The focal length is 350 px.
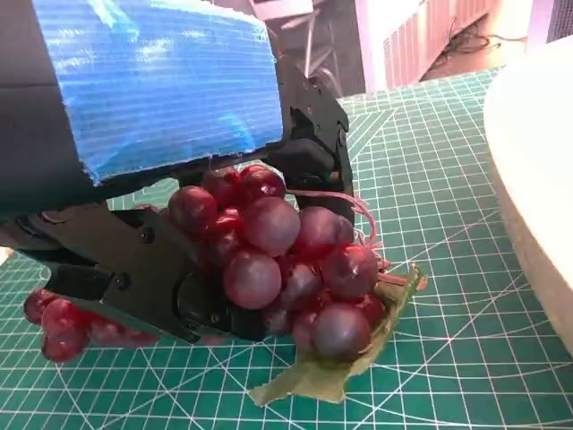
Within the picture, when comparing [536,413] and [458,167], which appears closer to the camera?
[536,413]

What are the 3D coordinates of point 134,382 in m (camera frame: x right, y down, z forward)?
(-0.065, 0.072, 0.150)

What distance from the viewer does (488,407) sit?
111mm

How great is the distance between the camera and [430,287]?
0.496 ft

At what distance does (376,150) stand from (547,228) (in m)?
0.17

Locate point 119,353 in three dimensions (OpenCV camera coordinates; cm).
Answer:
(-7.9, 6.4, 16.5)

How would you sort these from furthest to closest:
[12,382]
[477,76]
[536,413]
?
[477,76]
[12,382]
[536,413]

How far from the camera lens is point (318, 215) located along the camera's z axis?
0.403ft

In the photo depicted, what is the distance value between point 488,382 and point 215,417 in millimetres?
97

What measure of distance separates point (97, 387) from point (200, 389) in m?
0.05

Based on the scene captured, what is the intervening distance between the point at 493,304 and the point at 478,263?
0.071 ft

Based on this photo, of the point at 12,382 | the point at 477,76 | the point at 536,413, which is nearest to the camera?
the point at 536,413

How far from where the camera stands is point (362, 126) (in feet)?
0.93

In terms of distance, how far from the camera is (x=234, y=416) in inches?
5.07

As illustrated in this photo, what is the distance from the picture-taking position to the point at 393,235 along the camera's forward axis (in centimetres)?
18.1

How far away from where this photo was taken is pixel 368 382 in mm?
126

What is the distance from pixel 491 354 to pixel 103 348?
0.553 feet

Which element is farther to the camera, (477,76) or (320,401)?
(477,76)

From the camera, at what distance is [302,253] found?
0.12m

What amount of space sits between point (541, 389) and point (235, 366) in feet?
0.35

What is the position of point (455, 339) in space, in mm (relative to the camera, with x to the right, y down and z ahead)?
(64, 46, 131)

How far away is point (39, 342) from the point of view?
18.4 centimetres

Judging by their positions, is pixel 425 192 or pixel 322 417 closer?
pixel 322 417
